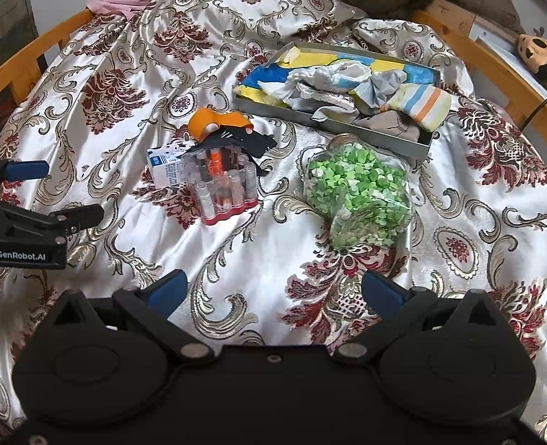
Q1. Work out which of the surface at column 414, row 68 and the surface at column 155, row 333 is closer to the camera.
A1. the surface at column 155, row 333

Q2. I'd like the distance from the camera to the surface at column 399, row 319.
A2. about 2.9 inches

Q3. What is the Euclidean distance between the surface at column 414, row 68 and the surface at column 155, row 333?
A3. about 28.4 inches

Q4. The surface at column 180, row 336 is how far from the camera?
A4. about 2.6 inches

Q5. What's the camera depth reading for the surface at column 279, row 387?
A5. about 1.8 inches

